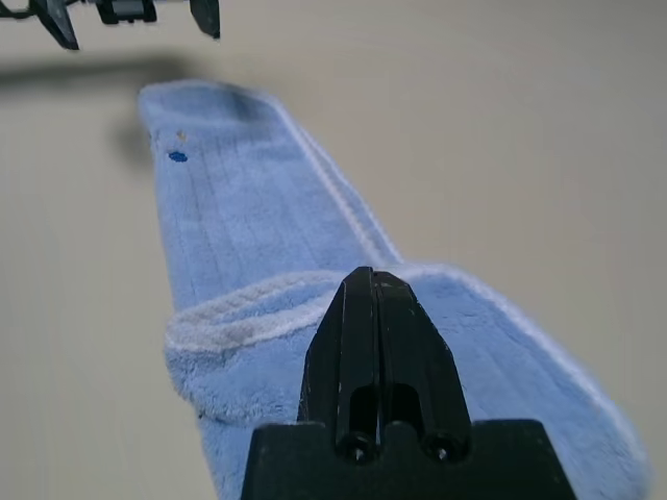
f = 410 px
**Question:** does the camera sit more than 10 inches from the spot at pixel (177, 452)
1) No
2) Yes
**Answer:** 1)

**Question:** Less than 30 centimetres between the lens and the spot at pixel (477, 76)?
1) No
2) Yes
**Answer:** 1)

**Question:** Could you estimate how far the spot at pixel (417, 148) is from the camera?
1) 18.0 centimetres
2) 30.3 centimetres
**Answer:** 2)

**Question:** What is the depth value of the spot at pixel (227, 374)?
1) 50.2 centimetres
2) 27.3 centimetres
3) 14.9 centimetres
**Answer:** 3)

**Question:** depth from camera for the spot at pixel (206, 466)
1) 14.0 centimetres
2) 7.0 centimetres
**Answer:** 1)

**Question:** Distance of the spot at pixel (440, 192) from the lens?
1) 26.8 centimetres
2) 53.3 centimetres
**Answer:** 1)

